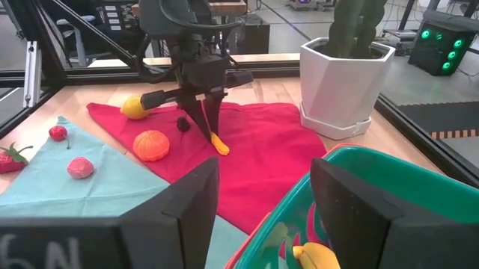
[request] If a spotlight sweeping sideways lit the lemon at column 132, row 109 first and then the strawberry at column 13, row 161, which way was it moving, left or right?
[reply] left
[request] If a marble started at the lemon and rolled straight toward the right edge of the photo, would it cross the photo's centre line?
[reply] yes
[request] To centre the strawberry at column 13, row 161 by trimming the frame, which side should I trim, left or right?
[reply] right
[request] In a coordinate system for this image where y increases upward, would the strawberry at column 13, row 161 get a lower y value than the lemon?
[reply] yes
